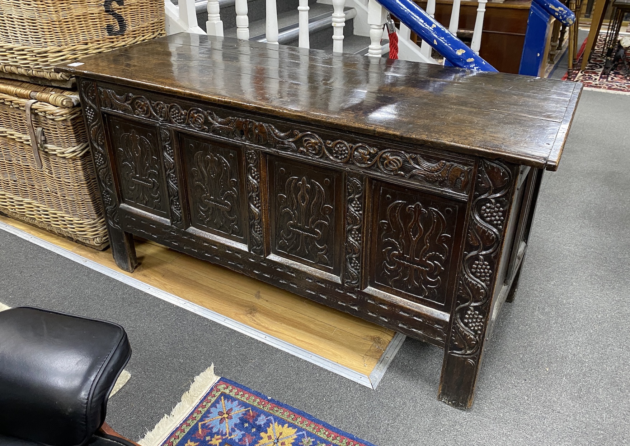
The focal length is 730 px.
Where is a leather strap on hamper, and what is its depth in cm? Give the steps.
Position in the image: (34, 134)
Edges: (29, 100), (40, 170)
Size in pixels = √((40 - 29)² + (170 - 100)²) = 71 px
Real size ≈ 23.2 cm
Depth = focal length × real size / size in pixels = 730 × 23.2 / 71 = 238.5 cm
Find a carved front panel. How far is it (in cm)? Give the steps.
Position in the image: (413, 244)
Edges: (407, 190), (419, 302)
Size in pixels = √((419 - 407)² + (302 - 190)²) = 113 px
Real size ≈ 28.3 cm
Depth = focal length × real size / size in pixels = 730 × 28.3 / 113 = 182.8 cm
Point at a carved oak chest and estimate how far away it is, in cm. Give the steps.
Position in the image: (330, 178)
Edges: (84, 113), (530, 223)
Size in pixels = √((530 - 84)² + (223 - 113)²) = 459 px
Real size ≈ 122.1 cm
Depth = focal length × real size / size in pixels = 730 × 122.1 / 459 = 194.2 cm
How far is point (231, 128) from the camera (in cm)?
196.8
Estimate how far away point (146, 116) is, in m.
2.116
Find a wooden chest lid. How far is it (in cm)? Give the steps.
Position in the image: (355, 94)
Edges: (60, 67), (566, 124)
Size in pixels = √((566 - 60)² + (124 - 67)²) = 509 px
Real size ≈ 135.3 cm
Depth = focal length × real size / size in pixels = 730 × 135.3 / 509 = 194.0 cm
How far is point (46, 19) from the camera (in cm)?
224.0
